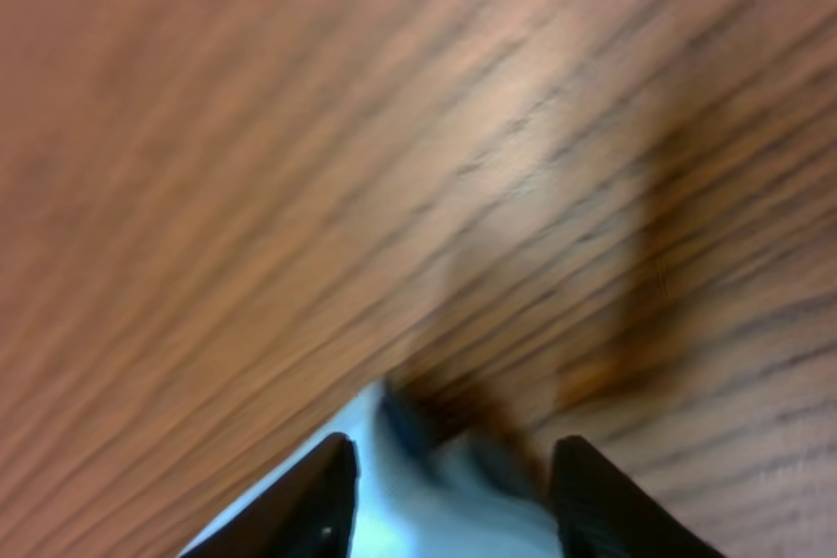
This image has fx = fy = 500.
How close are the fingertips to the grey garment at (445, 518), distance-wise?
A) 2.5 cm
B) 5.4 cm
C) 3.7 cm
A)

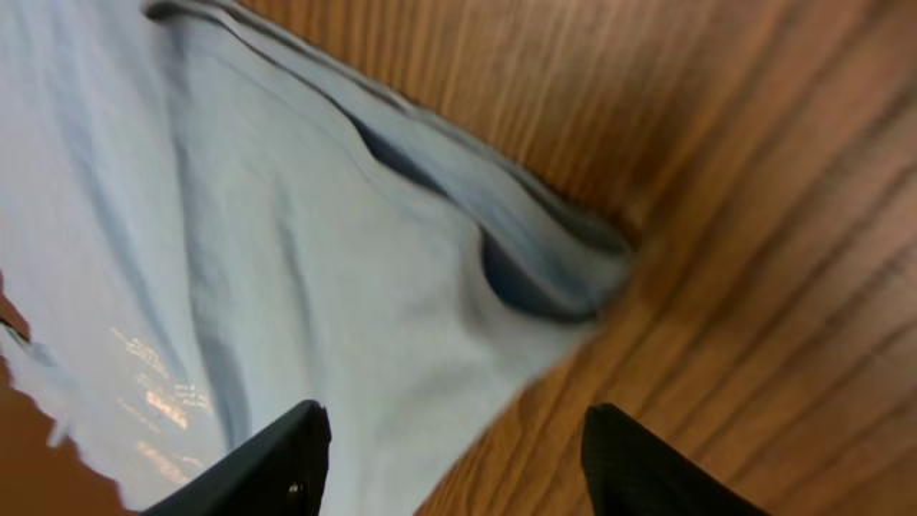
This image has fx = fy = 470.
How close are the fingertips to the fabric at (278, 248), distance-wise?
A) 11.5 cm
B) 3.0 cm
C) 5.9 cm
A)

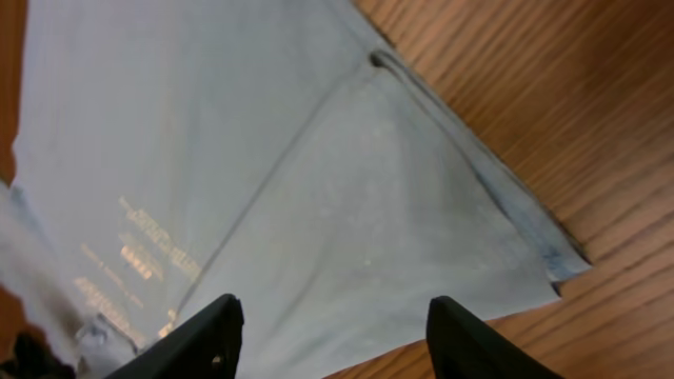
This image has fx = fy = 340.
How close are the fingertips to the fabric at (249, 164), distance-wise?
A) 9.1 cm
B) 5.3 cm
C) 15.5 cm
C)

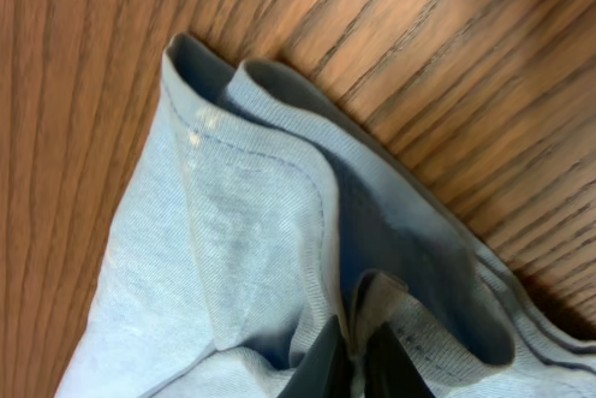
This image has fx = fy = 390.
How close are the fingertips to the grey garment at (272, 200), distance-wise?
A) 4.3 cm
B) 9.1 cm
A)

